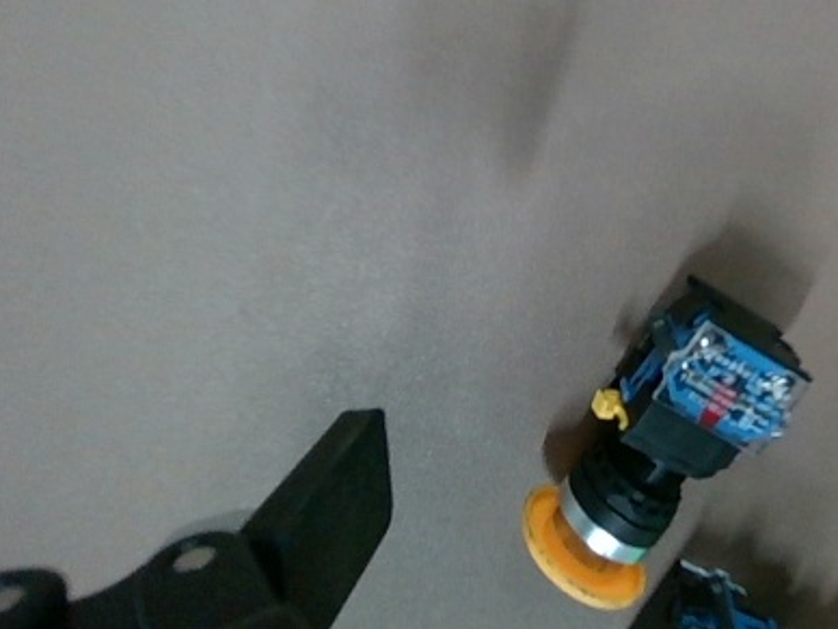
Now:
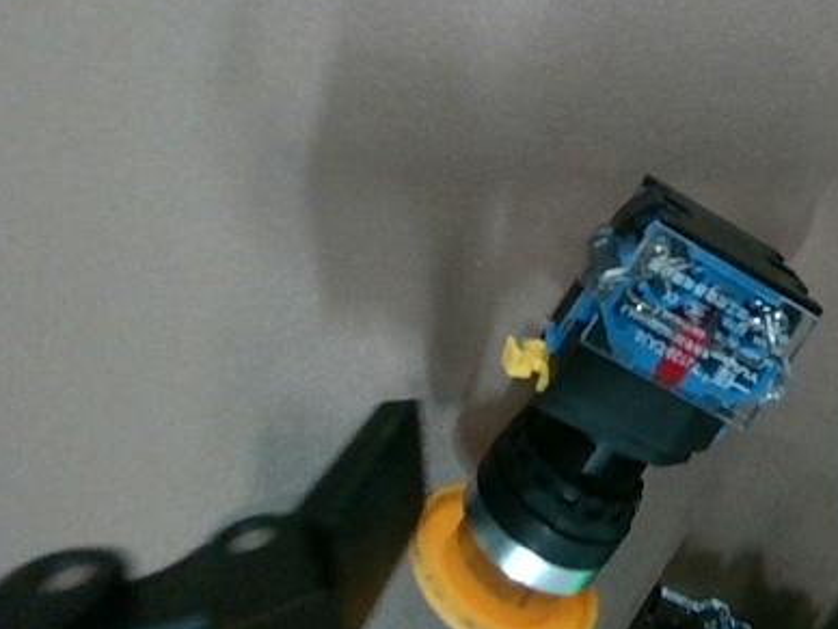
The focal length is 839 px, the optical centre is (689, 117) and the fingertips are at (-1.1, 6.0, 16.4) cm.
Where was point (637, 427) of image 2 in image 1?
[685, 454]
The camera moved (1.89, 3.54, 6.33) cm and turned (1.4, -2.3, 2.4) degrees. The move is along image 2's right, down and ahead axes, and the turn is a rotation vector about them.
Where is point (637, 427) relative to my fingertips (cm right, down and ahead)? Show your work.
In image 1: (685, 454)
Lens distortion: small
With the camera's turn undone = (685, 454) rotated by (-1.4, 2.3, -2.4) degrees = (734, 478)
Disparity in x = 734 - 637 = 97 px
Pixels from centre = 734 - 689 = 45 px
Depth = (focal length · move right - pixels from centre · move ahead) / disparity = (839 · 1.89 - 45 · 6.33) / 97 = (1585.71 - 284.85) / 97 = 1300.86 / 97 = 13.4 cm
Right of the camera = (x - centre x) · depth / focal length = (637 - 689) · 13.4 / 839 = -0.8 cm
Down from the camera = (y - centre y) · depth / focal length = (427 - 117) · 13.4 / 839 = 5.0 cm
Offset = (right, down, depth) - fingertips = (-0.8, 5.0, 13.4) - (-1.1, 6.0, 16.4) = (0.3, -1.0, -3.0) cm
Between the fingers? maybe
